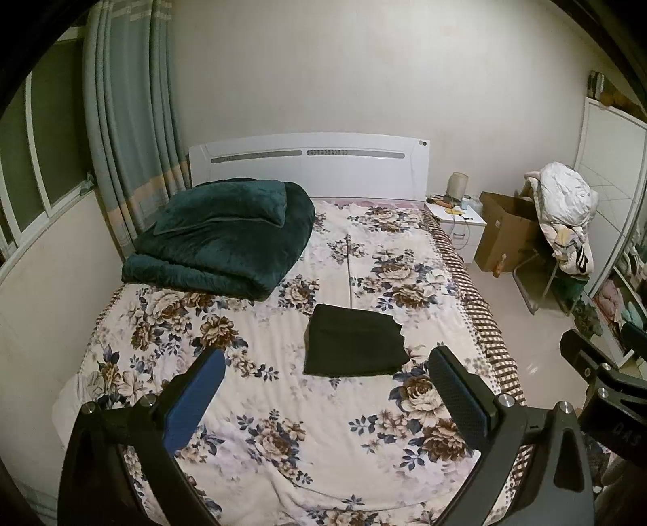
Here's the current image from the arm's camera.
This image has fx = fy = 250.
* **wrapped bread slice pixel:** no wrapped bread slice in this image
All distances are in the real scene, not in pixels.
* **Euclidean the point at 322,180–the point at 379,198:** 42 centimetres
* **pixel of the flowery bedsheet:** 251,437
